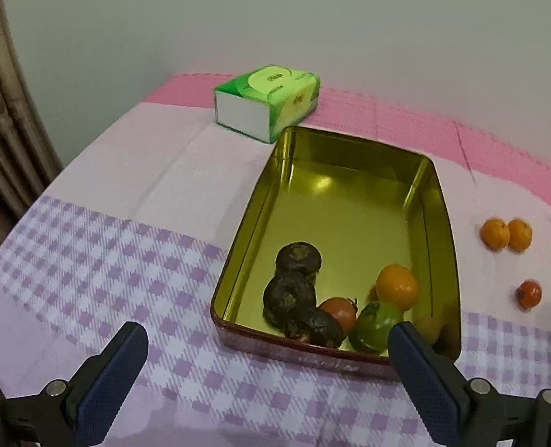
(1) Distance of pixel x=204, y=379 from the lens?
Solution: 0.190 metres
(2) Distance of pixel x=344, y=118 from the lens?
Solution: 0.443 metres
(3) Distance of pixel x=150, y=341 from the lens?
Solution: 0.204 metres
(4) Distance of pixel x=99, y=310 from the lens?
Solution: 0.218 metres
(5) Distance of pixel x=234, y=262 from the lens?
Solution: 0.216 metres
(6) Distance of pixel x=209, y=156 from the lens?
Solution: 0.358 metres
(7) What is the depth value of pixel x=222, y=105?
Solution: 0.380 metres
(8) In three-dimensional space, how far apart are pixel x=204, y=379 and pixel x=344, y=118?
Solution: 0.411 metres
